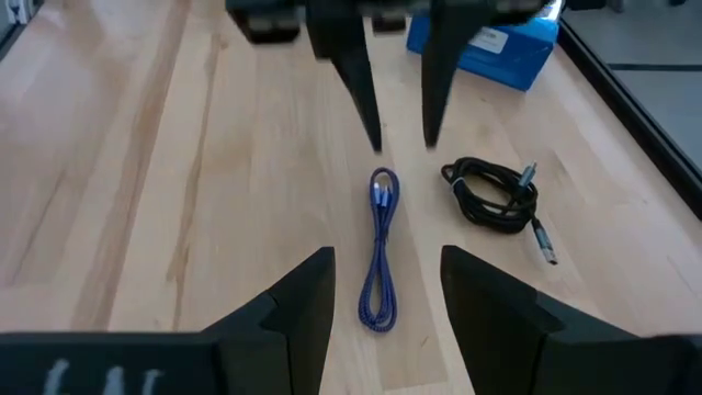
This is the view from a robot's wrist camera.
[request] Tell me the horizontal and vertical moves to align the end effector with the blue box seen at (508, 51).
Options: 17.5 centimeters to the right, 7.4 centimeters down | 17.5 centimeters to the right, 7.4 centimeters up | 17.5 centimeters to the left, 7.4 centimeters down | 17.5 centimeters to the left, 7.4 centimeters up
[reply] 17.5 centimeters to the right, 7.4 centimeters up
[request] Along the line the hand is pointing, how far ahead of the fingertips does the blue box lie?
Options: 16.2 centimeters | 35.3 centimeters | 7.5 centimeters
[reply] 35.3 centimeters
